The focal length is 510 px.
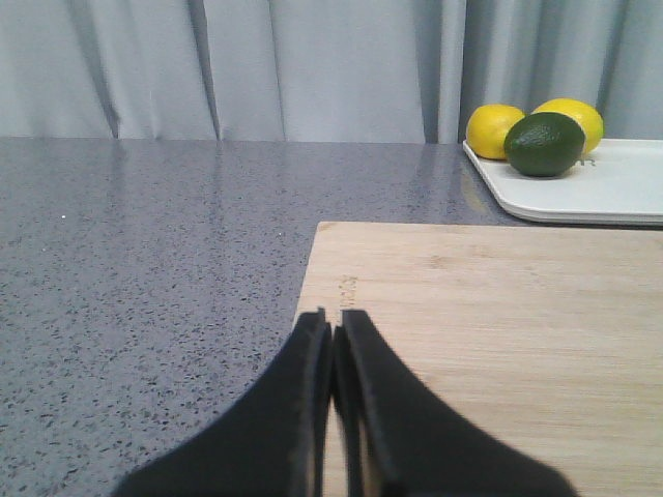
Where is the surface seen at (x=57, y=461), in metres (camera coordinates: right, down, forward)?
(-0.105, 0.090, 0.196)

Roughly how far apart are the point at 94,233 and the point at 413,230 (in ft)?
0.81

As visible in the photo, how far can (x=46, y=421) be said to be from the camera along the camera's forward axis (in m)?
0.21

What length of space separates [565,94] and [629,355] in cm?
52.3

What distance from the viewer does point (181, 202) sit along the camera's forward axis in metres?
0.47

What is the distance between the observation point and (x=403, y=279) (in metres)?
0.30

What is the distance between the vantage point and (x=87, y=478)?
0.616 feet

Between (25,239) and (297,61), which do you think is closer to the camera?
(25,239)

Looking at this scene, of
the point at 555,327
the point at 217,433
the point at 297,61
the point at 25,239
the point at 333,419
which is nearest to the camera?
the point at 217,433

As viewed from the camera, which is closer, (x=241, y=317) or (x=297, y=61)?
(x=241, y=317)

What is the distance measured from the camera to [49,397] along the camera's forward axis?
0.23m

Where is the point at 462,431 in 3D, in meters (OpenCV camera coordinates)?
(0.018, 0.028, 0.070)

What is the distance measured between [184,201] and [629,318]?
1.189 feet

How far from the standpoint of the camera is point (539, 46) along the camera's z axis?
68.0cm

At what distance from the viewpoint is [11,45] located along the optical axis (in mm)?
645

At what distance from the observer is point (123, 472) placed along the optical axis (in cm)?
19.0

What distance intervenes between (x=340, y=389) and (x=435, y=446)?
4.2cm

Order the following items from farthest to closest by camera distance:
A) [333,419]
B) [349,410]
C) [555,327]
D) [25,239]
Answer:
[25,239] → [555,327] → [333,419] → [349,410]

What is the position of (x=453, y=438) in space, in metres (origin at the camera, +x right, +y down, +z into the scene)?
(0.016, 0.028, 0.068)

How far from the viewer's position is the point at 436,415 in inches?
2.92

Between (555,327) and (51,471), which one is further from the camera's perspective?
(555,327)

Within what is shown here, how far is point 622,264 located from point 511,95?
0.42m

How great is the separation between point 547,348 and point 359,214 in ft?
0.74
